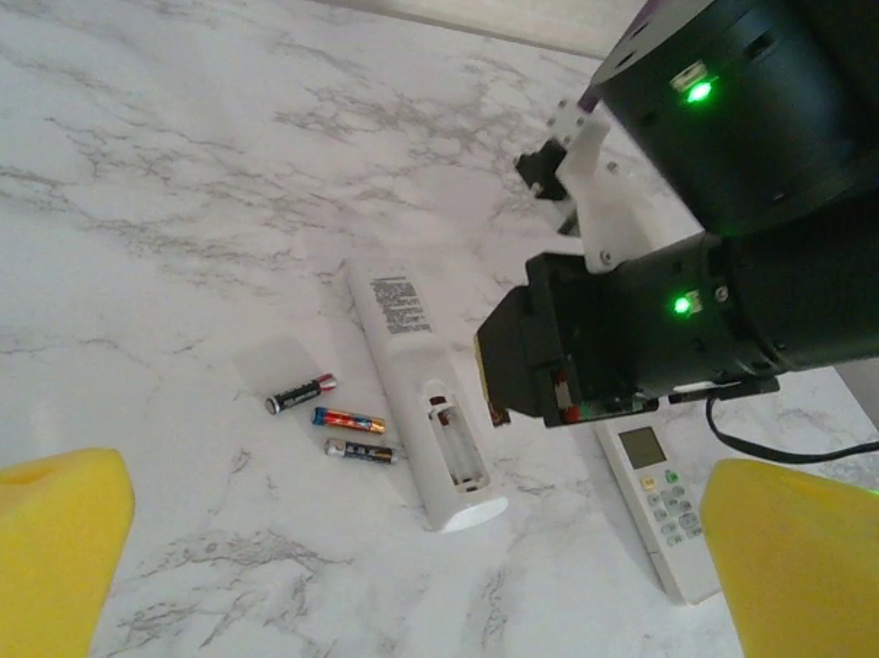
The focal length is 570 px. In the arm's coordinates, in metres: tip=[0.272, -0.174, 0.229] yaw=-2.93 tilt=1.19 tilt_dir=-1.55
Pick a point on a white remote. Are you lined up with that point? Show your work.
White remote: at (661, 501)
Spot straight below the gripper: (209, 625)
Error right in the image ~ 0.280 m
Error up in the image ~ 0.091 m
Image right, in the arm's axes = (cos(yaw), sin(yaw)) = (cos(-2.93), sin(-2.93)) = (-0.978, -0.210)
Image up, in the arm's axes = (-sin(yaw), cos(yaw)) = (0.210, -0.978)
Move = error right * image right + error up * image up = 0.280 * (-0.978, -0.210) + 0.091 * (0.210, -0.978) = (-0.255, -0.148) m
New position = tip + move = (0.272, -0.174) + (-0.255, -0.148) = (0.017, -0.322) m
Distance to move = sqrt((-0.255)**2 + (-0.148)**2) = 0.295 m
Lined up (within 0.02 m)? 0.295 >= 0.02, so no
